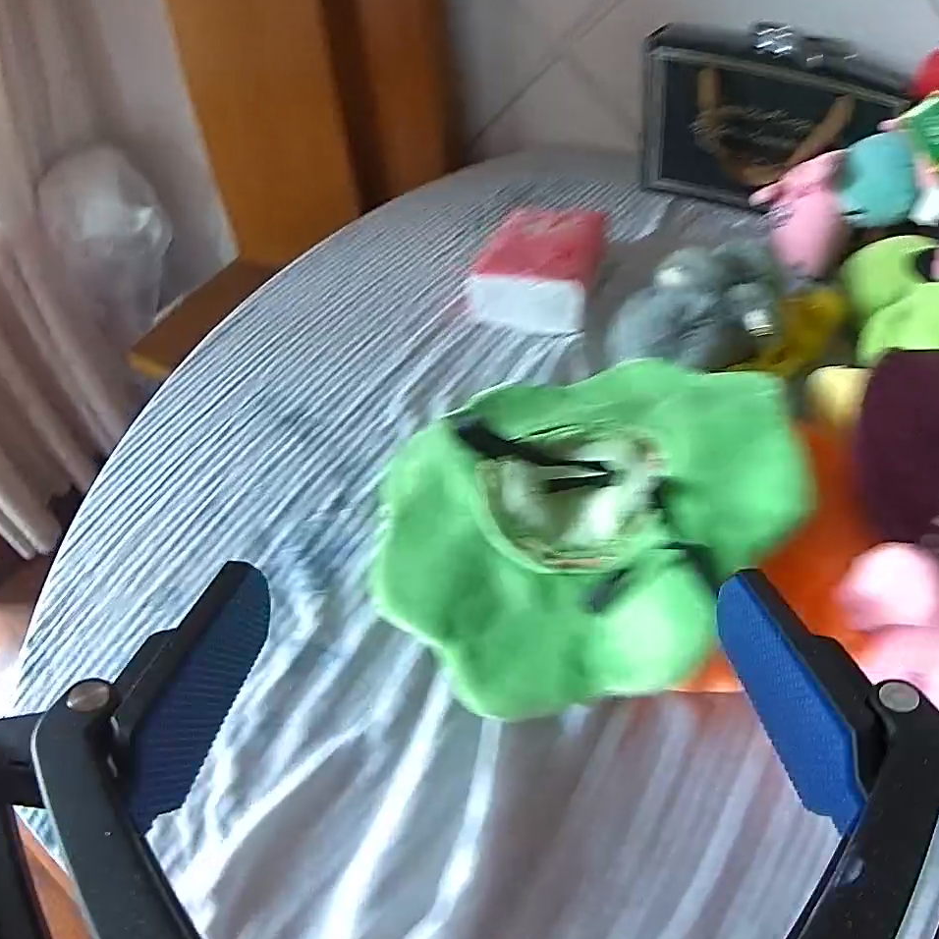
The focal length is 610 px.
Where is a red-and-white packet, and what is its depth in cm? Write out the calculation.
Pixel: (540, 261)
Opposite edges: (479, 250), (596, 282)
Span in pixels = √((596 − 479)² + (282 − 250)²) = 121 px
Real span ≈ 9.3 cm
Distance from the camera = focal length × real span ÷ span in pixels = 610 × 9.3 ÷ 121 = 46.9 cm
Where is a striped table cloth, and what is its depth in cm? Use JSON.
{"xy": [334, 428], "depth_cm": 40.5}
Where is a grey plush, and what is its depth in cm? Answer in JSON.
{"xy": [697, 301], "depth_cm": 37.0}
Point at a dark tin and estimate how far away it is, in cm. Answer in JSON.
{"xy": [756, 119], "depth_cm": 50.1}
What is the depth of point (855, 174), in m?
0.42
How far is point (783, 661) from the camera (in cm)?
8.2
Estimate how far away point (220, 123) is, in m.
0.76
